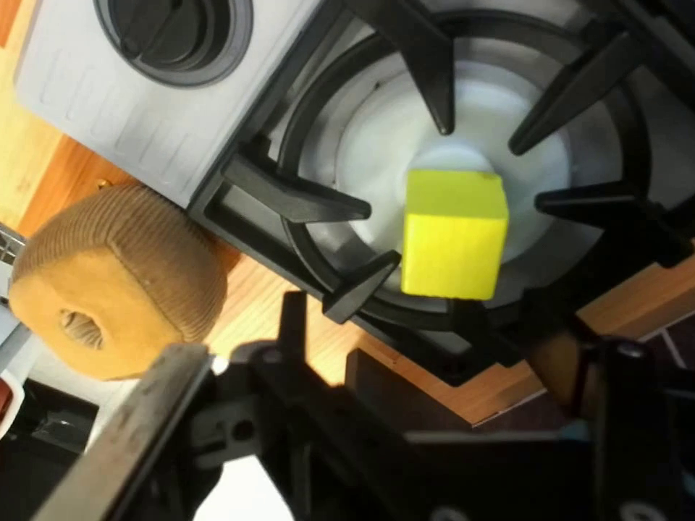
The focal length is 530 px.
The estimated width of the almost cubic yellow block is 2.8 centimetres.
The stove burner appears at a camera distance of 15.3 centimetres.
